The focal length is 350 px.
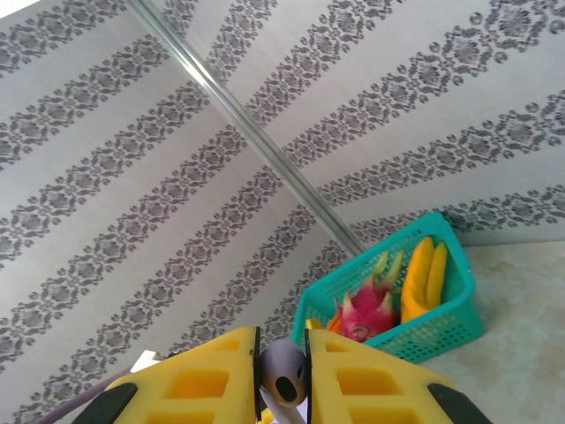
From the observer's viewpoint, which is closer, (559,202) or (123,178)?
(559,202)

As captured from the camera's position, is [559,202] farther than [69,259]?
No

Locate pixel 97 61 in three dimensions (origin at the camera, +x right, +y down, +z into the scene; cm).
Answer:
(-39.9, -33.2, 74.1)

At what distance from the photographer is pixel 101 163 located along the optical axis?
720 millimetres

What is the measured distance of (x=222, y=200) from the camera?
827mm

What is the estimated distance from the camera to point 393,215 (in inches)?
30.68

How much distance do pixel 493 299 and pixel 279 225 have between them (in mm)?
492

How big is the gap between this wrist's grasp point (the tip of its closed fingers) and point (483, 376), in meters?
0.497

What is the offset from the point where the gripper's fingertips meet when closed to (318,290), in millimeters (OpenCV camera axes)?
(80, 133, 695)

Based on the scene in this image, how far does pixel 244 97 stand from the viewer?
2.703ft

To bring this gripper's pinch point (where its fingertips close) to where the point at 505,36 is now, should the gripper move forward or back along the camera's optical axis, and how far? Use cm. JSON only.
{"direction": "forward", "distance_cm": 31.3}

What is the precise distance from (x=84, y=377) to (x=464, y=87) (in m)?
0.819

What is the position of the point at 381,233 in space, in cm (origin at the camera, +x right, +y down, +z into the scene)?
(24.5, 4.4, 85.8)

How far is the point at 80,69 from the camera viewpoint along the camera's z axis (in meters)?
0.724

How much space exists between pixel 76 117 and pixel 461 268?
0.768 meters

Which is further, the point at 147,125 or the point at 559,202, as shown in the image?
the point at 147,125

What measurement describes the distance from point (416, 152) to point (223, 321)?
54.1 centimetres

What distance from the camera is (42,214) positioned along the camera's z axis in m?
0.662

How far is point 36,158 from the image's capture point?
66.8cm

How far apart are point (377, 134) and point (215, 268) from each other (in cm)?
45.4

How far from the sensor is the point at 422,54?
483 mm

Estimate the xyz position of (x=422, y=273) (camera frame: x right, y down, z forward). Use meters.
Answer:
(0.250, 0.103, 0.619)

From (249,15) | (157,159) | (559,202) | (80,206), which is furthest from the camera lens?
(157,159)

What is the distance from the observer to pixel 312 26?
0.567 m

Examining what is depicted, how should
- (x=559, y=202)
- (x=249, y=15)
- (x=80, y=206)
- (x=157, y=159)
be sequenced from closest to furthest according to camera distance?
(x=559, y=202)
(x=249, y=15)
(x=80, y=206)
(x=157, y=159)

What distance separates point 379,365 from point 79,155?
2.568 ft

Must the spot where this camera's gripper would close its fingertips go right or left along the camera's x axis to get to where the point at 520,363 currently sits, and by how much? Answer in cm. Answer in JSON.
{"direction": "right", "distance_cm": 30.8}
